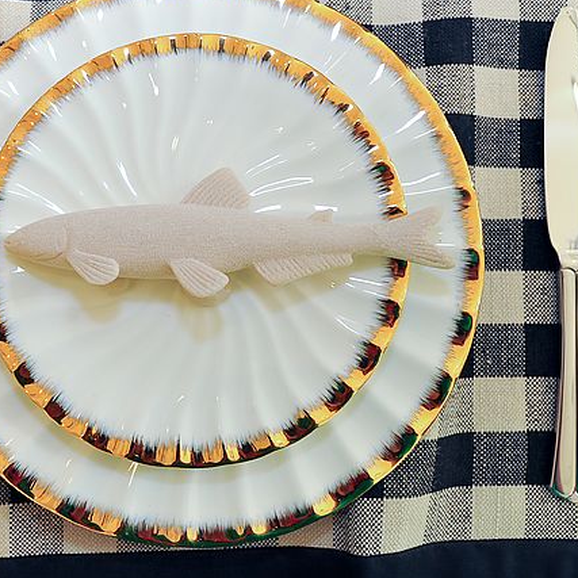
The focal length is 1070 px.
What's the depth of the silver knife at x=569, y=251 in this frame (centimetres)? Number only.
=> 51.8
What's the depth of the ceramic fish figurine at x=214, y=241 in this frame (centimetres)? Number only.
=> 45.8
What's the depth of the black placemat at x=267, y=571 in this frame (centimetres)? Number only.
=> 53.1
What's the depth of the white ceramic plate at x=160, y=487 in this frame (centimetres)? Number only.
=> 48.5
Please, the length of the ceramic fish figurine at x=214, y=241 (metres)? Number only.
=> 0.186
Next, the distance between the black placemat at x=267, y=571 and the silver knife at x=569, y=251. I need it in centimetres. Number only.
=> 21.5
